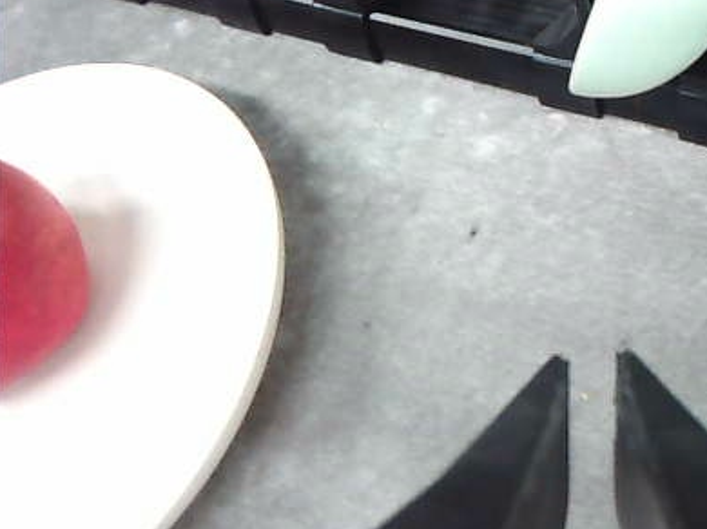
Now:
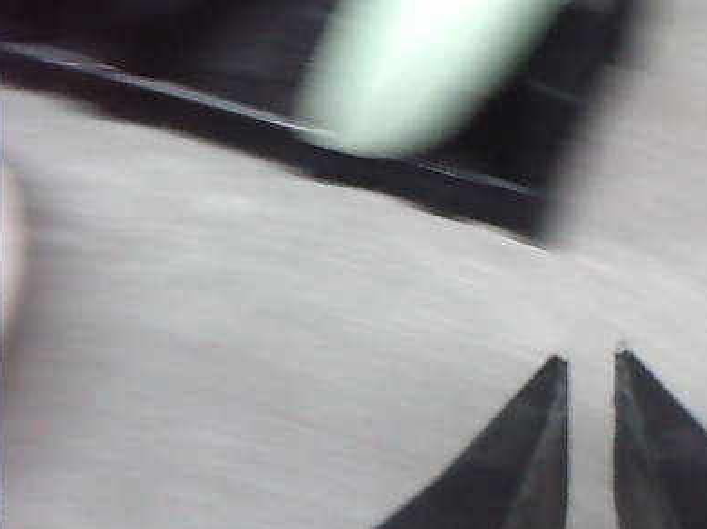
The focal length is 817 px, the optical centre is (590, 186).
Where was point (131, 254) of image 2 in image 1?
[387, 209]
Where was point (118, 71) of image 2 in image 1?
[347, 6]
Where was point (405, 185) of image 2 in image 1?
[671, 115]
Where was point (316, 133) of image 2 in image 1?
[573, 81]
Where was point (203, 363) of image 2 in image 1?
[474, 331]
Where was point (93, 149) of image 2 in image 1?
[334, 92]
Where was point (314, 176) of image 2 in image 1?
[561, 107]
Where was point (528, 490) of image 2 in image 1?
on the gripper
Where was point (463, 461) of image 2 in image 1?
on the gripper
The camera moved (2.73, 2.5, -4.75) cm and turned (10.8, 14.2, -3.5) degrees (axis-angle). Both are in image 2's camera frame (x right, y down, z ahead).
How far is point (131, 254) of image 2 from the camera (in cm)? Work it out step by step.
Match in image 1: (387, 209)
Lens distortion: small
With the camera's turn undone = (387, 209) rotated by (-10.8, -14.2, 3.5) degrees = (138, 356)
Disparity in y = 356 - 254 = 102 px
Pixels from centre = 356 - 186 = 170 px
Depth = (focal length · move down - pixels from centre · move ahead) / disparity = (817 · 2.5 - 170 · (-4.75)) / 102 = (2042.5 - (-807.5)) / 102 = 2850 / 102 = 27.9 cm
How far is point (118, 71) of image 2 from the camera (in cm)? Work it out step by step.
Match in image 1: (347, 6)
Lens distortion: small
With the camera's turn undone = (347, 6) rotated by (-10.8, -14.2, 3.5) degrees = (122, 130)
Disparity in y = 130 - 71 = 59 px
Pixels from centre = 130 - 186 = -56 px
Depth = (focal length · move down - pixels from centre · move ahead) / disparity = (817 · 2.5 - (-56) · (-4.75)) / 59 = (2042.5 - 266) / 59 = 1776.5 / 59 = 30.1 cm
